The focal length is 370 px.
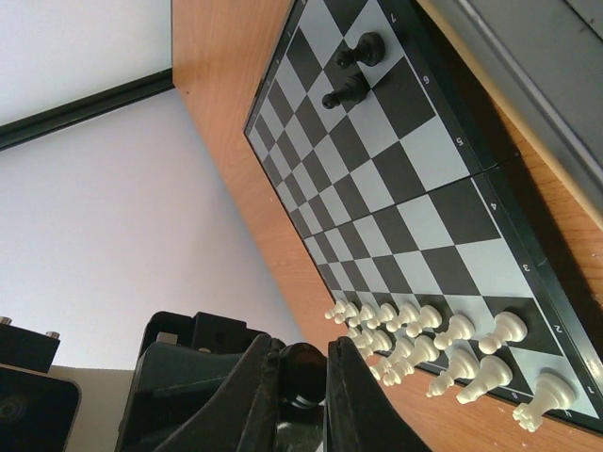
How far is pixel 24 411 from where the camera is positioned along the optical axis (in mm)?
123

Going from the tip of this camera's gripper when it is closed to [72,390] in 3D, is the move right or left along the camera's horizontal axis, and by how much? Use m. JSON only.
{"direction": "left", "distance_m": 0.087}

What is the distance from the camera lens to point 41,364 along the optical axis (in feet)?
0.438

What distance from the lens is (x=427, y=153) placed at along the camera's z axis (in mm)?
186

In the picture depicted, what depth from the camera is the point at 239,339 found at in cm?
19.2

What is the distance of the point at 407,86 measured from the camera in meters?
0.176

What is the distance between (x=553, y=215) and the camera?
0.519 feet

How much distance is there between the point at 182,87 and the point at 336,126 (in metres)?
0.491

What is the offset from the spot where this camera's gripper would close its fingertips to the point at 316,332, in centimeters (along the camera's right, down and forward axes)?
(2.4, 15.3, 53.5)

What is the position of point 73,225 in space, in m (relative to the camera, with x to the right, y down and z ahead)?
(-0.415, 0.002, 0.668)

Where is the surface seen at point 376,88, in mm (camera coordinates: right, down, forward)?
(40, -72, 195)

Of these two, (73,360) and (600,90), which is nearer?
(600,90)

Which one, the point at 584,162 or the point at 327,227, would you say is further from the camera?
the point at 327,227

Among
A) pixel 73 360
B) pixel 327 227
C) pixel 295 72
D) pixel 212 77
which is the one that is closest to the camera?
pixel 295 72

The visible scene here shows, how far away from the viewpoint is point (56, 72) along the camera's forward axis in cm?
56.2

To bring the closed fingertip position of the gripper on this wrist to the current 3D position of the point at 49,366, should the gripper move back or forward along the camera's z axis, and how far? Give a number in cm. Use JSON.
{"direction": "forward", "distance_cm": 4.0}

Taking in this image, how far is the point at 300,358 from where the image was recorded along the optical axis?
0.280 ft

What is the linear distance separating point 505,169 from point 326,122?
12.8cm

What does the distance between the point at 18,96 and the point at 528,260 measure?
71.8 centimetres

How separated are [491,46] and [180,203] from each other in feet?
2.274

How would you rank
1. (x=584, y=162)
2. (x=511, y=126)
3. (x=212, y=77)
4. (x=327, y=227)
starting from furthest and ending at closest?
1. (x=212, y=77)
2. (x=327, y=227)
3. (x=511, y=126)
4. (x=584, y=162)

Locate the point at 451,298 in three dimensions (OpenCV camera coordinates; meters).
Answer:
(0.092, 0.045, 0.224)

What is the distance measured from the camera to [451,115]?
162 mm

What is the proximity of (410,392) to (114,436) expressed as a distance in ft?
1.089

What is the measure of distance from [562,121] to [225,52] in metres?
0.371

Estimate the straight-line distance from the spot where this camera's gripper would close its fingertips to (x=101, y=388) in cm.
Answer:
9.8
